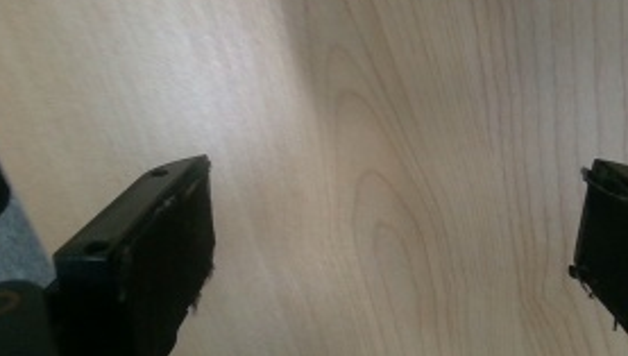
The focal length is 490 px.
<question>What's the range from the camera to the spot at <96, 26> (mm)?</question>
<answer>around 162 millimetres</answer>
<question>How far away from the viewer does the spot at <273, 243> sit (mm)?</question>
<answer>around 187 millimetres</answer>
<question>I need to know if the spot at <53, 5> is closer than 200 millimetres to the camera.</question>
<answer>yes</answer>
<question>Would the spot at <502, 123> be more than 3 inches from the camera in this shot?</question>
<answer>yes</answer>
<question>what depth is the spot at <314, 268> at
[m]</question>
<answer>around 0.190 metres</answer>
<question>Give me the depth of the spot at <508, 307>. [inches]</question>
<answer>around 7.6 inches</answer>
